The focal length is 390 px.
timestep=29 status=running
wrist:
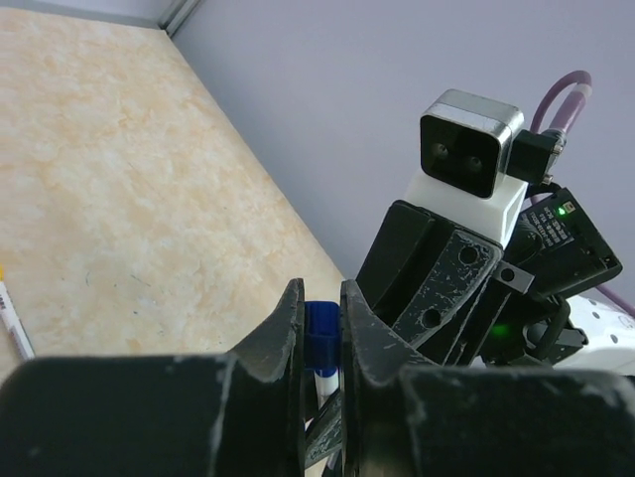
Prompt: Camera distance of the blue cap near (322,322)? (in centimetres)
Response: 12.2 centimeters

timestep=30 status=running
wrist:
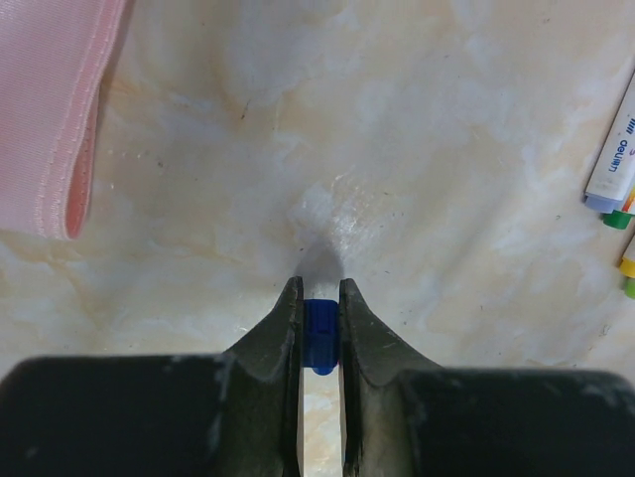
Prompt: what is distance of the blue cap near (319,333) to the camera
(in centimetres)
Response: 12.4 centimeters

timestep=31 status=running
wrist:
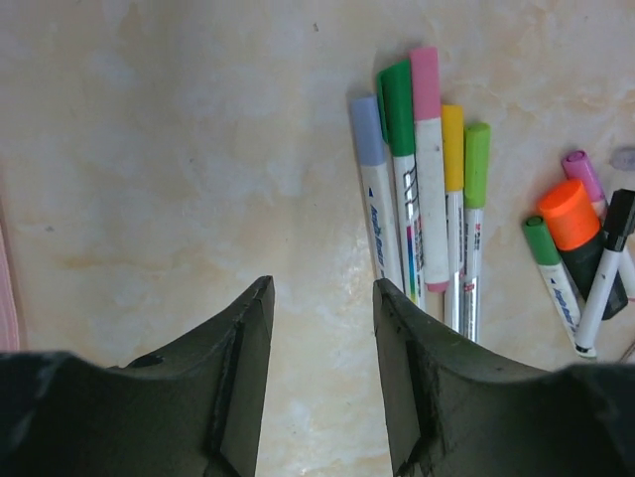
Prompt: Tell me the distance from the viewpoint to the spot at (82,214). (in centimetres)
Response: 16.9 centimeters

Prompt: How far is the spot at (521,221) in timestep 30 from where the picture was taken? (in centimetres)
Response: 16.4 centimeters

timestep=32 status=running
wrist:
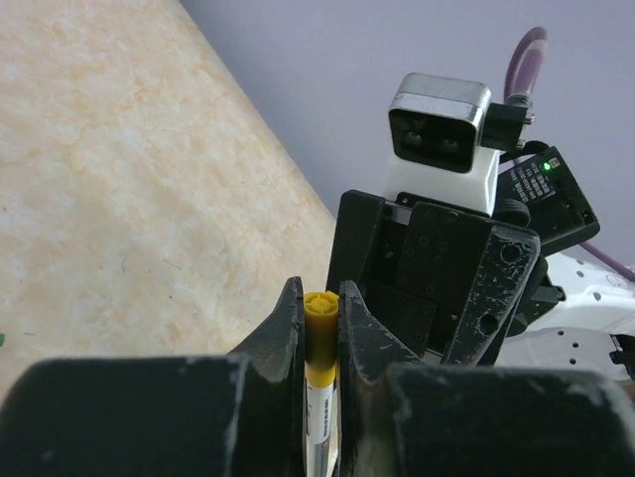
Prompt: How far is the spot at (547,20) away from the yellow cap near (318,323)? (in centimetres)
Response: 65.8 centimeters

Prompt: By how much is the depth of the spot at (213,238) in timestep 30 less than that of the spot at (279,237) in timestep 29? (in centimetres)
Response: 53.8 centimeters

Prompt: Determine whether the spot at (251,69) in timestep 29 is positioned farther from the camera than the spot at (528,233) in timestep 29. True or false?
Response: true

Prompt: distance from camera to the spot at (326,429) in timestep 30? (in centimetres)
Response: 18.9 centimeters

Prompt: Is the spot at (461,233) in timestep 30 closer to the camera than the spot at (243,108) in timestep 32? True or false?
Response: true

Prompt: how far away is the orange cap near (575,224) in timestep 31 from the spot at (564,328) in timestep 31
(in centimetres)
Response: 8.7 centimeters

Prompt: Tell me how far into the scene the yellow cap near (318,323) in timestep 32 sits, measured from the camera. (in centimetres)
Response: 12.0 centimeters

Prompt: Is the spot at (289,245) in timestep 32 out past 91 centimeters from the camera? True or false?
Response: false

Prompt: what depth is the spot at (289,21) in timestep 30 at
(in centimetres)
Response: 11.7 centimeters

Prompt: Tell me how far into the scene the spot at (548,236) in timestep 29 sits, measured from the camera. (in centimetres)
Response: 23.1 centimeters

